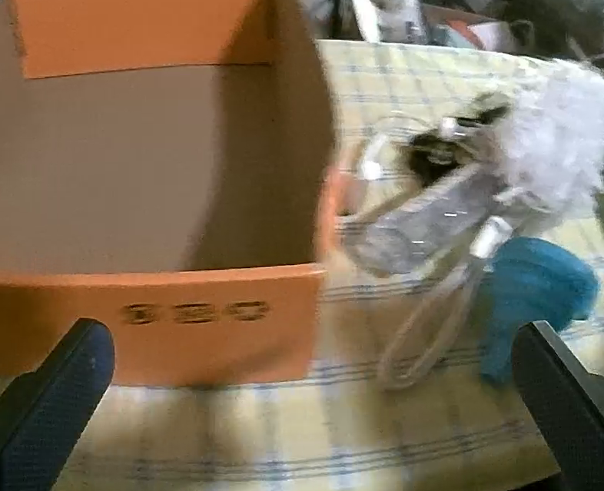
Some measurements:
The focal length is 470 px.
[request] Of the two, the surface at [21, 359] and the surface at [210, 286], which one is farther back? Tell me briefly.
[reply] Probably the surface at [21, 359].
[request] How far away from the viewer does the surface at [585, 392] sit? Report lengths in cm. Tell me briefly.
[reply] It's about 7 centimeters away.
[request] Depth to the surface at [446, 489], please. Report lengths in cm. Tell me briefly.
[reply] 21 centimeters, roughly.
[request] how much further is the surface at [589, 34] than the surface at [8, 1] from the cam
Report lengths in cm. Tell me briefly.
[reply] Just about 35 centimeters.
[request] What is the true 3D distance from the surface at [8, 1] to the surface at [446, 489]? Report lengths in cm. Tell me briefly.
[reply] Around 46 centimeters.
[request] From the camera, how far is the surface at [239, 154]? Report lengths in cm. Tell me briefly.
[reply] It's roughly 35 centimeters from the lens.
